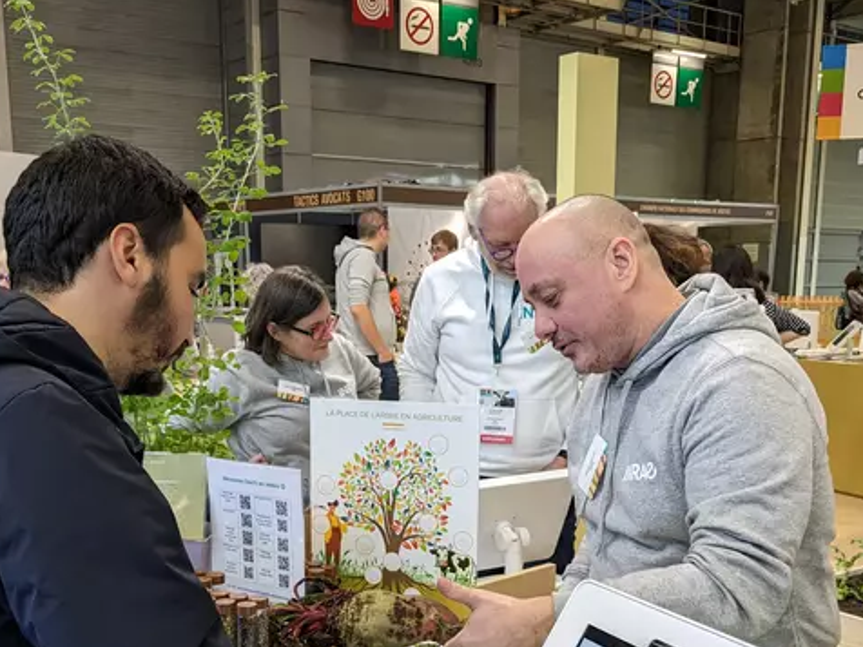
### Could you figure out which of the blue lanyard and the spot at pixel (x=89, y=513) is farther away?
The blue lanyard, by depth.

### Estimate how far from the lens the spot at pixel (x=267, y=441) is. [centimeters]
Depth: 255 cm.

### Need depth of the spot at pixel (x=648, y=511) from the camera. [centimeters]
Around 156 cm.

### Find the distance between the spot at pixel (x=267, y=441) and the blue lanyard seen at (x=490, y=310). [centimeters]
About 52 cm, straight-line.

